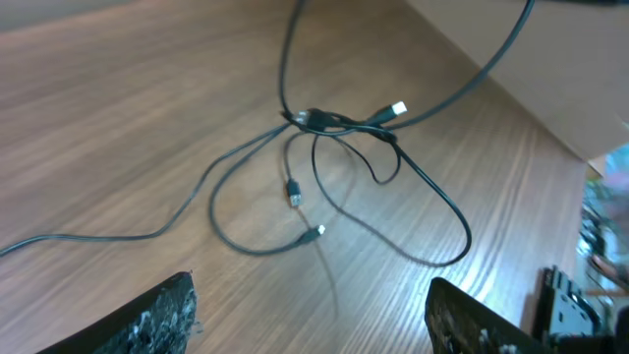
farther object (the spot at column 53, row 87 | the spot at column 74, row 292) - the spot at column 53, row 87
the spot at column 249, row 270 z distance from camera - 337 millimetres
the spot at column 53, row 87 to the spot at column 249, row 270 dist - 294 millimetres
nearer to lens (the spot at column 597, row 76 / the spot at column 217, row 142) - the spot at column 217, row 142
